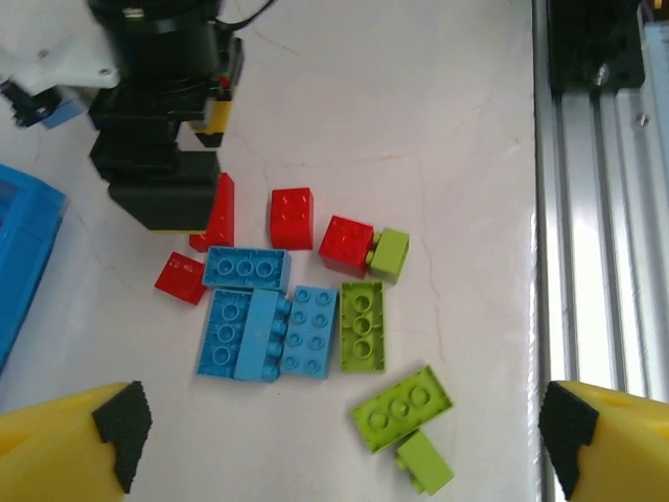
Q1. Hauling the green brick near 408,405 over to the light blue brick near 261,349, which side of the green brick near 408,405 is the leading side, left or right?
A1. left

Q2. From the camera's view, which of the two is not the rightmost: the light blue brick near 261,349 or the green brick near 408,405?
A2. the light blue brick

